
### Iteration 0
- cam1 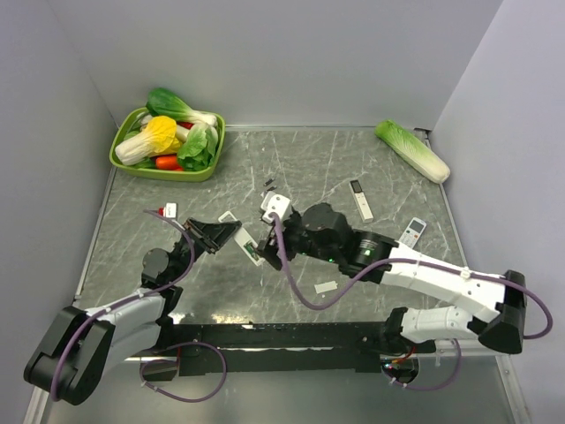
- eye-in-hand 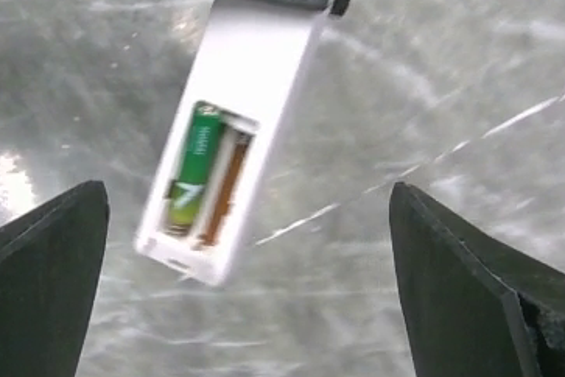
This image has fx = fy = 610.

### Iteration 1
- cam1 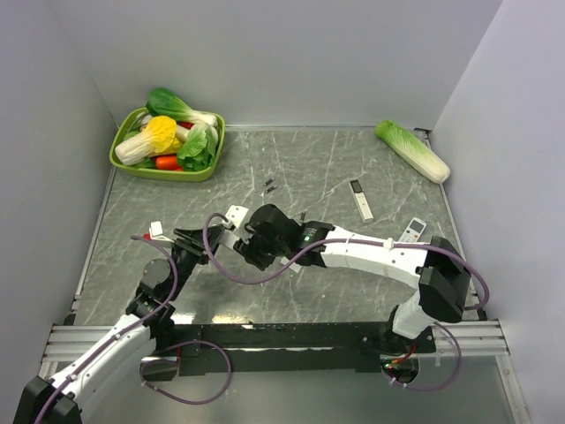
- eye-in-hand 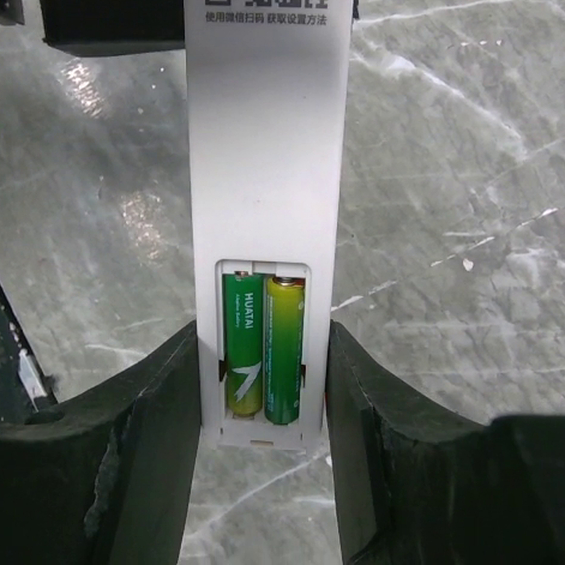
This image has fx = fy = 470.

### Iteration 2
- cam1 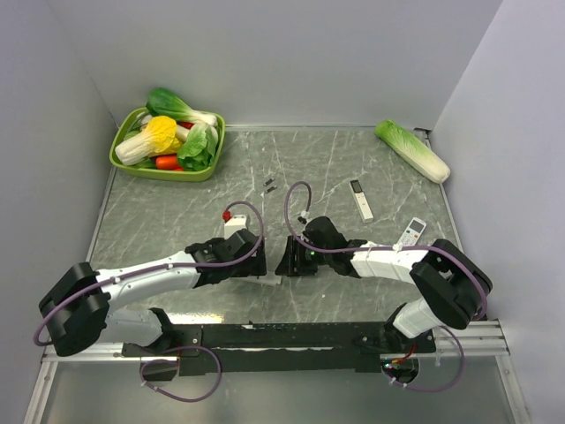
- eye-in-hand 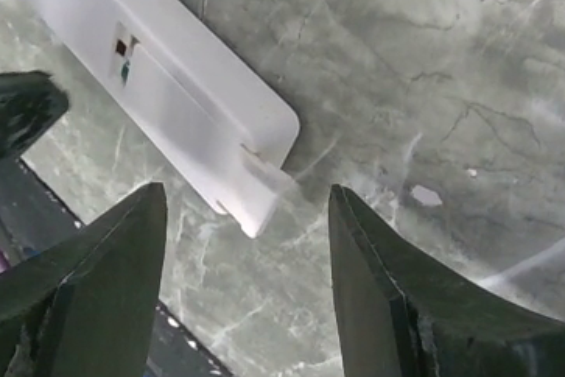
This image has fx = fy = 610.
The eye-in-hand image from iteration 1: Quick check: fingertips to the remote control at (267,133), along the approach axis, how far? About 0.010 metres along the axis.
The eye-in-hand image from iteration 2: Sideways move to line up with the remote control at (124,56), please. 0.038 metres left to line up with the remote control at (124,56).
